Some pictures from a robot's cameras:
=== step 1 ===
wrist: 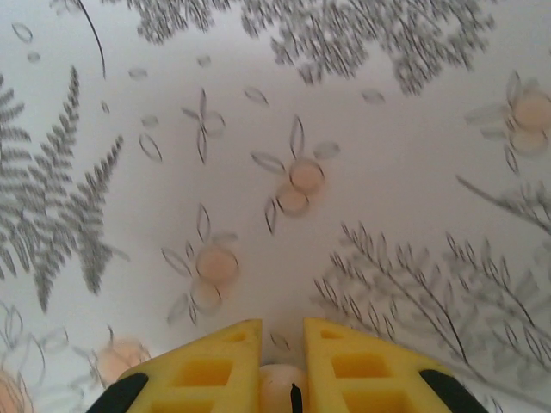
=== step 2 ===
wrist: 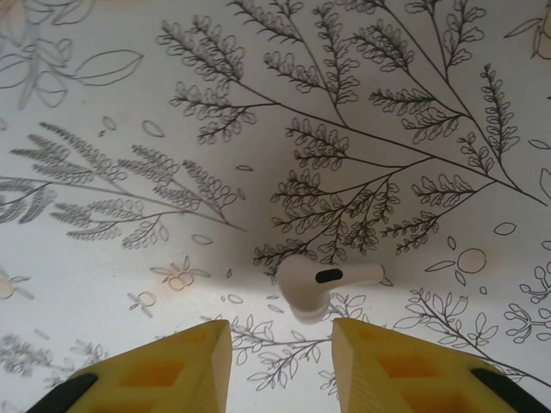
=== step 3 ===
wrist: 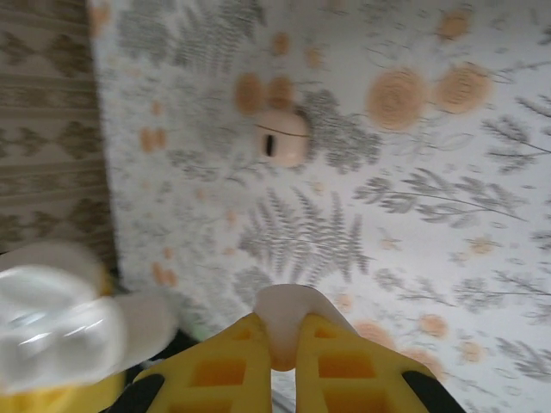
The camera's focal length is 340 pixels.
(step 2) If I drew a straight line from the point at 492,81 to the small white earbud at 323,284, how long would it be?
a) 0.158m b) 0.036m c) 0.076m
c)
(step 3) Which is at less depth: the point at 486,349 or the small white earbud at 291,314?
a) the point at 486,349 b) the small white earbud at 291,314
b)
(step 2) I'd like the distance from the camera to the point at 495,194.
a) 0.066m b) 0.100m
b)
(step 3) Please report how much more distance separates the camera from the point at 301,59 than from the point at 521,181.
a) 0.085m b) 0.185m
a)
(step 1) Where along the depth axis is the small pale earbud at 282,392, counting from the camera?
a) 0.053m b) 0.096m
b)
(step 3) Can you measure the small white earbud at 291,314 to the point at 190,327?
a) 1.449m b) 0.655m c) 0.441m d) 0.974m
c)
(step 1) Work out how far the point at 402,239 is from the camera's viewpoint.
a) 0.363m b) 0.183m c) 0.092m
c)
